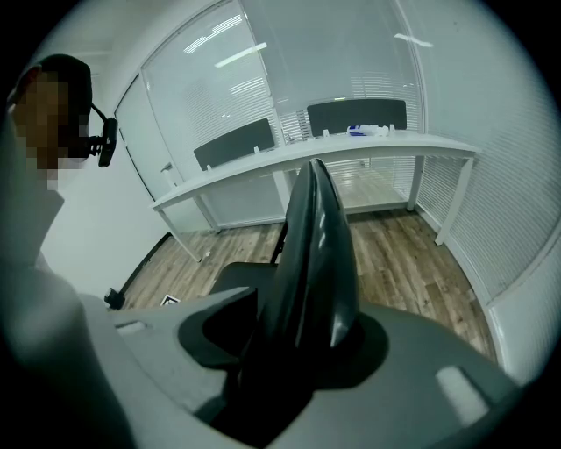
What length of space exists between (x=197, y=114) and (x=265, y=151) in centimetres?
73.4

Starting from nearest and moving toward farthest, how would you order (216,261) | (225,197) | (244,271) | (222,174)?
(244,271), (222,174), (216,261), (225,197)

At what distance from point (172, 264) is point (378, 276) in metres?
2.120

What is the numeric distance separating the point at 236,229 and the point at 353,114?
163.8 centimetres

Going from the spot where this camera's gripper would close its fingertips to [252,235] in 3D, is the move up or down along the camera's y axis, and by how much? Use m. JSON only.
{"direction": "down", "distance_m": 0.066}

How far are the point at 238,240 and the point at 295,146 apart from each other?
1094 mm

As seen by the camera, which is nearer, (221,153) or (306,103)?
(306,103)

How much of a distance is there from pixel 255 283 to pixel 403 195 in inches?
60.61

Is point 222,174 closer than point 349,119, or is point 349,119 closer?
point 222,174

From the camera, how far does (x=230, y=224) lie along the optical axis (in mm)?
1616

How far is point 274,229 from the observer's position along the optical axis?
54.95 inches

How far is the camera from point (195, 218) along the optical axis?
5.539 feet

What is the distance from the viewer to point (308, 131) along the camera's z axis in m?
0.868

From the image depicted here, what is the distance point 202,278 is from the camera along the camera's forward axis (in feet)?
3.573

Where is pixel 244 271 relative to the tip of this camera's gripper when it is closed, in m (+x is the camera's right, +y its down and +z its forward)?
(-0.152, 0.147, 0.431)

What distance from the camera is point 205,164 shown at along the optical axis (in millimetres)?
1121

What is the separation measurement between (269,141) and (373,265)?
1185 millimetres

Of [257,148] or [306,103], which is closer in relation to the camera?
[306,103]

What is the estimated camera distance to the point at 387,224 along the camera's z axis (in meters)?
0.994

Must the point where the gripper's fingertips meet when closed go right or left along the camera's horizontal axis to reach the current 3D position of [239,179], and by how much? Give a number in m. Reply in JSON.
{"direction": "left", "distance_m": 0.196}

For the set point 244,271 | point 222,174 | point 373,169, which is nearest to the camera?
point 244,271

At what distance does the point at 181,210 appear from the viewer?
1.643 meters

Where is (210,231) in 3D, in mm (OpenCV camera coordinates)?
(-1014, 93, 1747)

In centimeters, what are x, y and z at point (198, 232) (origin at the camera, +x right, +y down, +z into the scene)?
(-126.6, 12.5, 180.8)

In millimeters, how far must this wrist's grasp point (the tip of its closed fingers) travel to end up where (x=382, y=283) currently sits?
889

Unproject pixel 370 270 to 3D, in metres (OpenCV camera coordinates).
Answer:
(0.581, 0.304, 0.755)

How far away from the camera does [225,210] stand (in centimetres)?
151.1
